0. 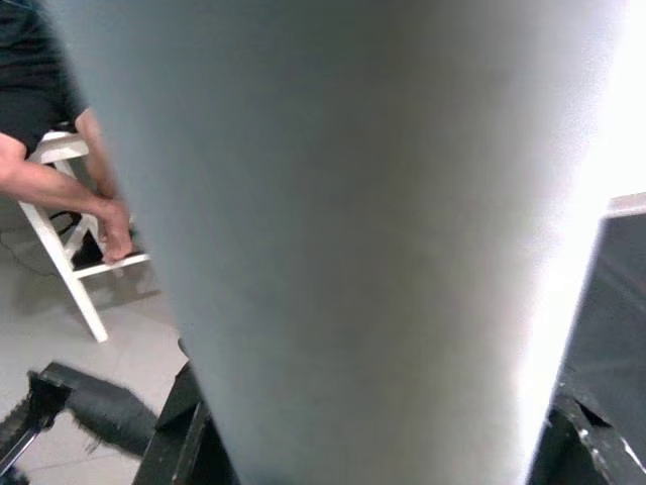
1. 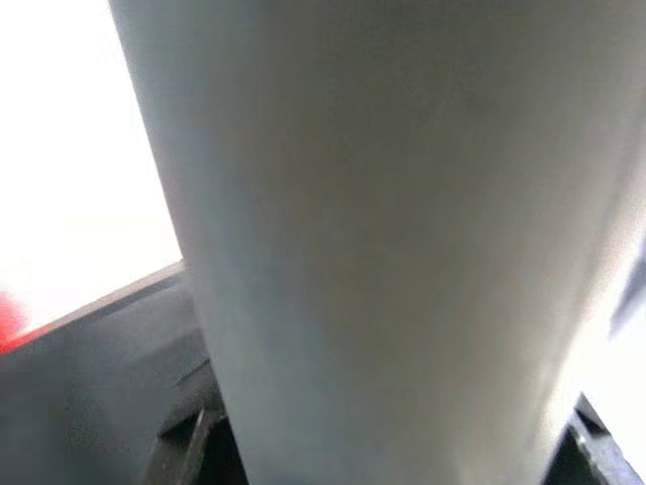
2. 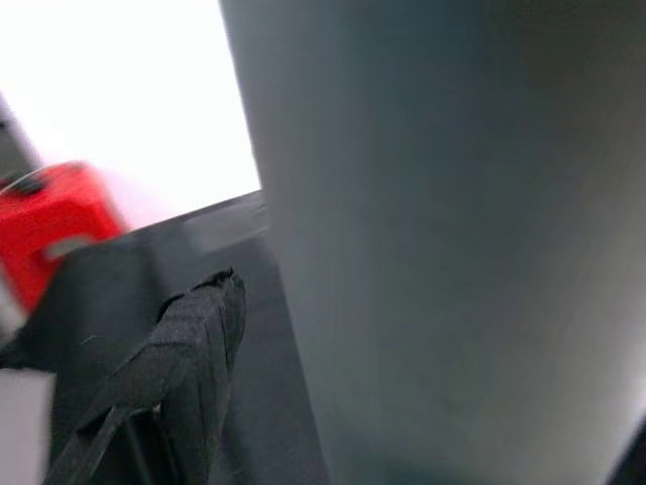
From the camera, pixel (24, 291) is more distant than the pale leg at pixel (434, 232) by 736 mm.
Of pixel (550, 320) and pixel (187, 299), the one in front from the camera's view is pixel (550, 320).
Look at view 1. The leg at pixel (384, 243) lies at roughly 43 mm from the camera.
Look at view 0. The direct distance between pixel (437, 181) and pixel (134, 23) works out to 32 mm.
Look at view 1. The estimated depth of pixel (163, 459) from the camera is 60 mm.
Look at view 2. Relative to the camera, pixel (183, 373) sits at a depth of 64 mm.
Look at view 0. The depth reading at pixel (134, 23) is 37 mm.
